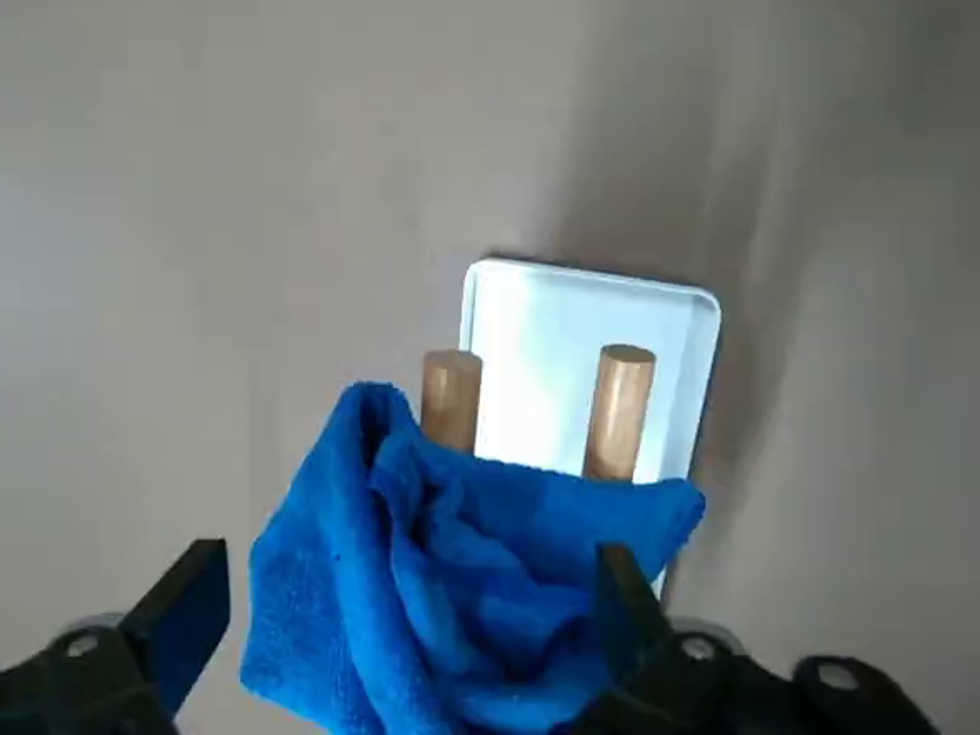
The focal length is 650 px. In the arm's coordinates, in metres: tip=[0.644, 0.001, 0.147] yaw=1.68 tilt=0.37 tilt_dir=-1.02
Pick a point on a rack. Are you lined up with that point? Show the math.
Rack: pixel (620, 415)
Spot straight below the gripper: (415, 553)
Gap right in the image ~ 0.042 m
Gap up in the image ~ 0.025 m
Image right, in the arm's axes = (cos(yaw), sin(yaw)) = (cos(1.68), sin(1.68)) = (-0.109, 0.994)
Image up, in the arm's axes = (-sin(yaw), cos(yaw)) = (-0.994, -0.109)
Move = gap right * image right + gap up * image up = 0.042 * (-0.109, 0.994) + 0.025 * (-0.994, -0.109) = (-0.029, 0.039) m
Goal = tip + move = (0.644, 0.001) + (-0.029, 0.039) = (0.615, 0.040) m
Length of the move = sqrt((-0.029)**2 + 0.039**2) = 0.049 m
Lined up (within 0.02 m)? 0.049 >= 0.02, so no
